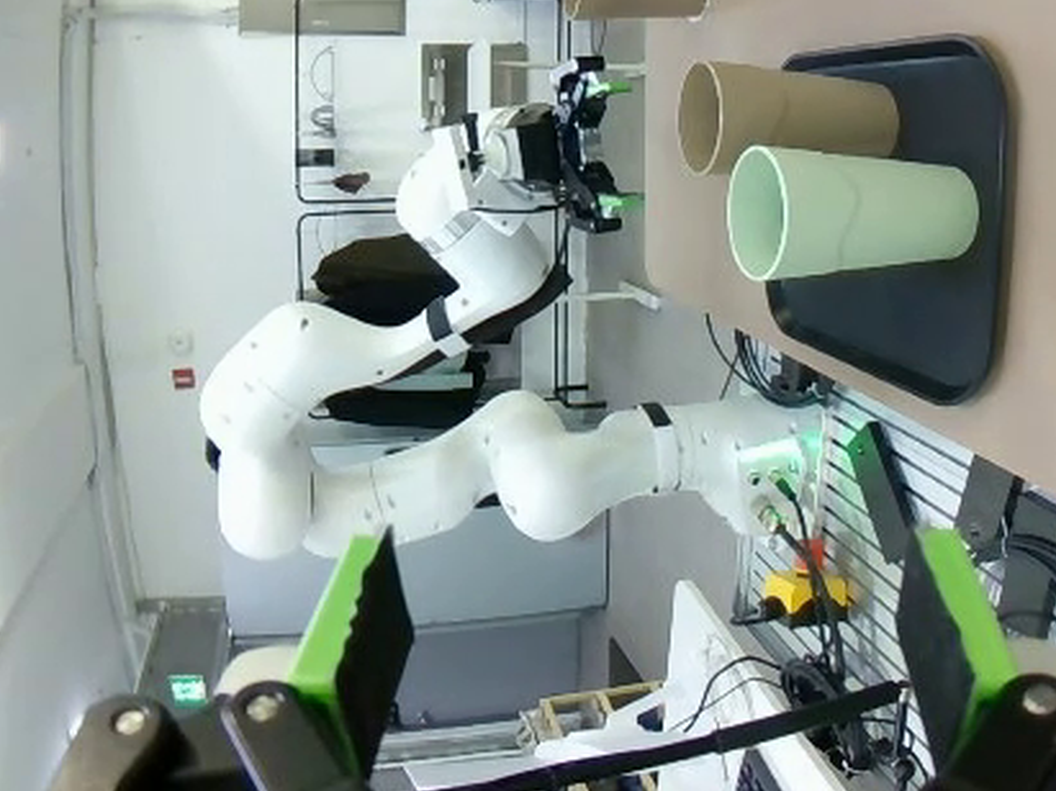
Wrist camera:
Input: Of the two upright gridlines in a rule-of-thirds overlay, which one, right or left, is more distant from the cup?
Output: Left
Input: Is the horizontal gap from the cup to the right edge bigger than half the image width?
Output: No
